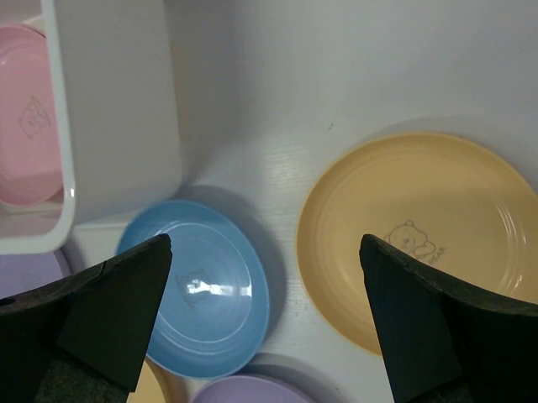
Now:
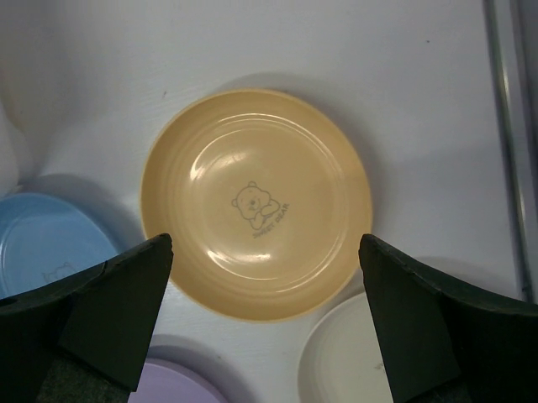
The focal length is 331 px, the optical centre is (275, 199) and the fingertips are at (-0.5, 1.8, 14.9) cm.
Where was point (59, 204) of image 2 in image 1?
[213, 214]
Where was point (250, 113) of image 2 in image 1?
[419, 154]
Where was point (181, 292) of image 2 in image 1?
[320, 317]
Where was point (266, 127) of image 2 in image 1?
[431, 166]
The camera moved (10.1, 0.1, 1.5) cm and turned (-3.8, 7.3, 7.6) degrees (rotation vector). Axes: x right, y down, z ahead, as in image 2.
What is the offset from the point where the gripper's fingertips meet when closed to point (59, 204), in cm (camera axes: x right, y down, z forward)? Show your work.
Match in image 1: (213, 214)
Lens distortion: small
Without the rotation = (213, 214) rotated by (3.8, -7.3, -7.6) degrees = (169, 203)
Disparity in x = 169 − 59 = 110 px
Pixels from centre = 169 − 275 = -106 px
Depth = (focal length × move right − pixels from centre × move ahead) ÷ disparity = (331 × 10.1 − (-106) × 1.5) ÷ 110 = (3343.1 − (-159)) ÷ 110 = 3502.1 ÷ 110 = 31.8 cm
Right of the camera ≈ -21.1 cm
Down from the camera ≈ 0.5 cm
Offset = (right, down, depth) − fingertips = (-21.1, 0.5, 31.8) − (-0.5, 1.8, 14.9) = (-20.6, -1.3, 16.9) cm
Between the fingers? no
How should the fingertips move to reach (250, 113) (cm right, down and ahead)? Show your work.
Match in image 1: (419, 154)
Lens distortion: small
Without the rotation = (419, 154) rotated by (3.8, -7.3, -7.6) degrees = (365, 119)
Disparity in x = 365 − 250 = 115 px
Pixels from centre = 365 − 275 = 90 px
Depth = (focal length × move right − pixels from centre × move ahead) ÷ disparity = (331 × 10.1 − 90 × 1.5) ÷ 115 = (3343.1 − 135) ÷ 115 = 3208.1 ÷ 115 = 27.9 cm
Right of the camera = (x − centre x) × depth ÷ focal length = (250 − 275) × 27.9 ÷ 331 = -2.1 cm
Down from the camera = (y − centre y) × depth ÷ focal length = (113 − 199) × 27.9 ÷ 331 = -7.2 cm
Offset = (right, down, depth) − fingertips = (-2.1, -7.2, 27.9) − (-0.5, 1.8, 14.9) = (-1.6, -9.0, 13.0) cm
Between the fingers? no
